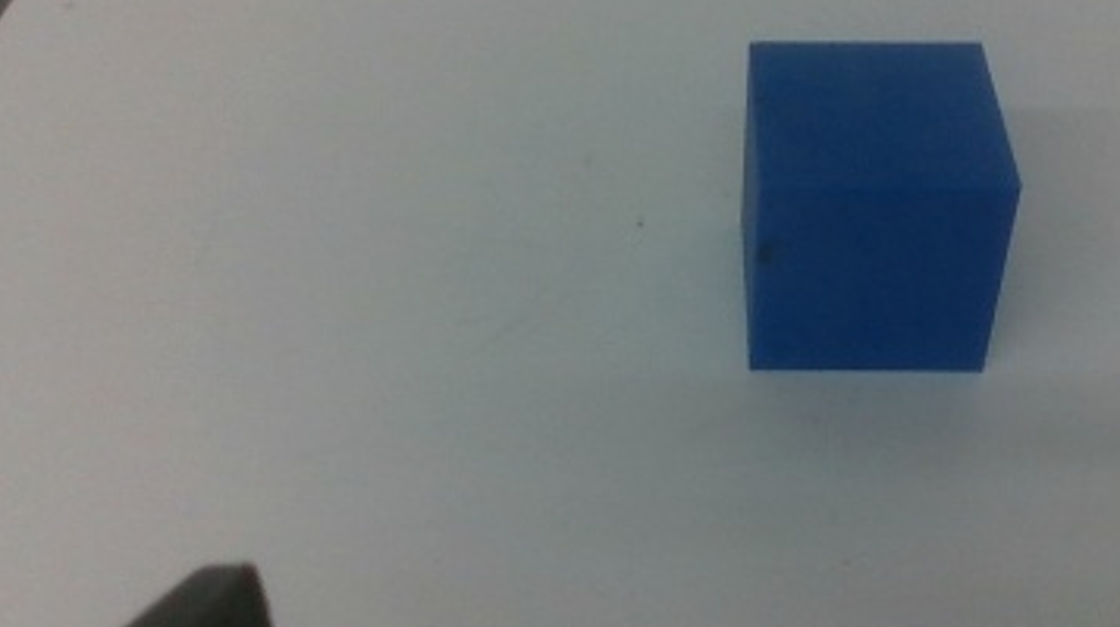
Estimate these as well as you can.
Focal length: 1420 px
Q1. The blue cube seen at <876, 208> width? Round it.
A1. Approximately 2 in.

